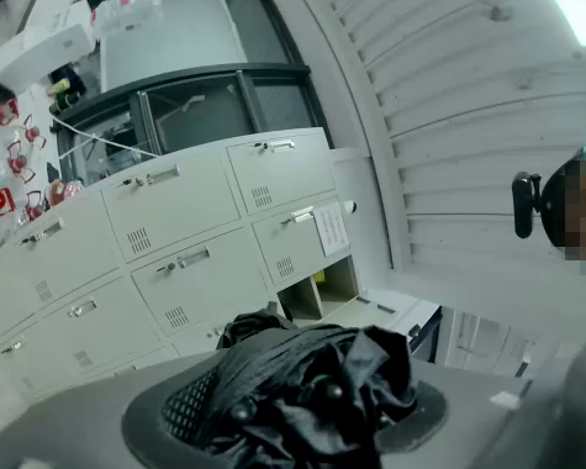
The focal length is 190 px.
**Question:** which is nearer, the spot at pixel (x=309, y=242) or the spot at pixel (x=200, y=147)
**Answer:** the spot at pixel (x=200, y=147)

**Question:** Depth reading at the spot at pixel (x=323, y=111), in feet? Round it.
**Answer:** 5 ft

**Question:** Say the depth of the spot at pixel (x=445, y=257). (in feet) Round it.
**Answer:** 4 ft

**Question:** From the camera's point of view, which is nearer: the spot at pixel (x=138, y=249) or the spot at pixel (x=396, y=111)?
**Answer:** the spot at pixel (x=138, y=249)

